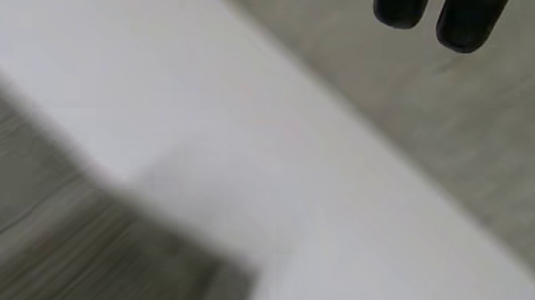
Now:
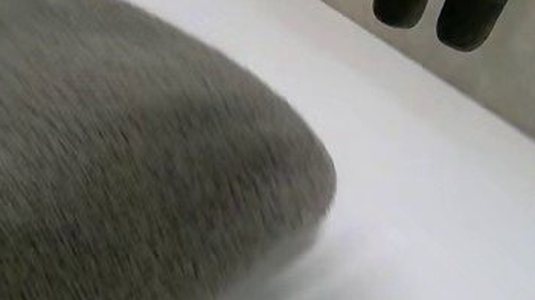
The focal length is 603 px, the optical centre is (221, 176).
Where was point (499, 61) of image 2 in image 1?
out of view
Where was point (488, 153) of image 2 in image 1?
out of view
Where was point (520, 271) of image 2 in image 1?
[50, 59]
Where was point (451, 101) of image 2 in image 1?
out of view
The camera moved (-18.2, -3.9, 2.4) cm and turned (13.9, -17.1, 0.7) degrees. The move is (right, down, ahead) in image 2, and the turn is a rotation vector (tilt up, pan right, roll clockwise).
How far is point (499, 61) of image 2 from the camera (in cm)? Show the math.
Match in image 1: out of view, so can't triangulate
Estimated depth ≈ 63.1 cm
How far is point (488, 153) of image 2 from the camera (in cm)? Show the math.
Match in image 1: out of view, so can't triangulate
Estimated depth ≈ 53.7 cm
